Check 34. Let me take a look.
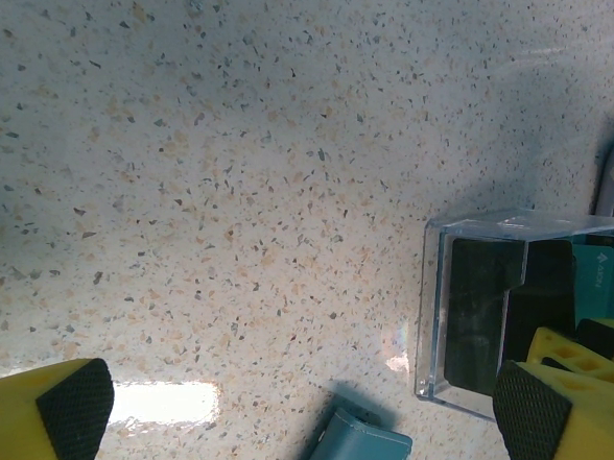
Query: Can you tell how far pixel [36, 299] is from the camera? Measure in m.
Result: 0.118
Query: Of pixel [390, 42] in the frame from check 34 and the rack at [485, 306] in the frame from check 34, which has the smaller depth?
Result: pixel [390, 42] in the frame from check 34
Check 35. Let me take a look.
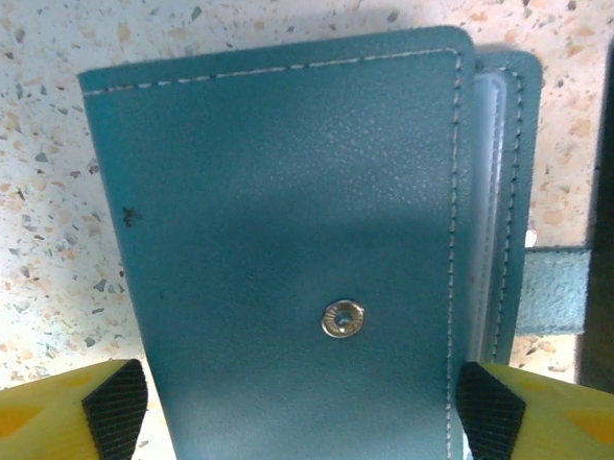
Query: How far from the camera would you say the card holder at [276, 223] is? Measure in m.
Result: 0.074
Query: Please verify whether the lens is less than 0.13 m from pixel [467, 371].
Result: Yes
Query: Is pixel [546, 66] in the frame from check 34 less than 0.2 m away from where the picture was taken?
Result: No
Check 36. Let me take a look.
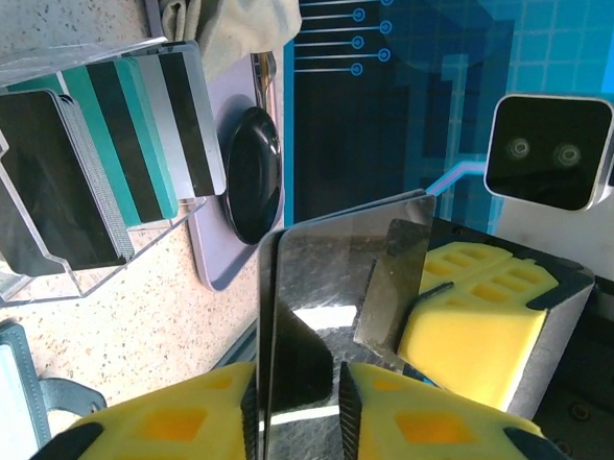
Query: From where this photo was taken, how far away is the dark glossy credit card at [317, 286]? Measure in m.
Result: 0.083
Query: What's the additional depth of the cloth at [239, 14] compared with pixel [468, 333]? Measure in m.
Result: 0.227
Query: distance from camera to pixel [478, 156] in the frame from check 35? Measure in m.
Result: 0.078
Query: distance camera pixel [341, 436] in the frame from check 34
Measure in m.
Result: 0.182
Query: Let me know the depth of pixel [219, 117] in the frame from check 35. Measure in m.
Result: 0.068
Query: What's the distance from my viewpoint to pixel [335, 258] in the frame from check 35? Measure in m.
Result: 0.078
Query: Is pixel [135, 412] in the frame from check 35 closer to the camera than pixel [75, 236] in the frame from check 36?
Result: Yes
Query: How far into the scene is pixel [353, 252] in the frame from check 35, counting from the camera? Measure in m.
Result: 0.078
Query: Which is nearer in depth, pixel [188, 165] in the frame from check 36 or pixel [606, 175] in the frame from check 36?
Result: pixel [606, 175] in the frame from check 36
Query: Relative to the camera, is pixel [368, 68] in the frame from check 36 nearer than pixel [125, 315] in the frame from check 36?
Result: No
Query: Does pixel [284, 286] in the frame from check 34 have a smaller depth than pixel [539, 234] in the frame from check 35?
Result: No
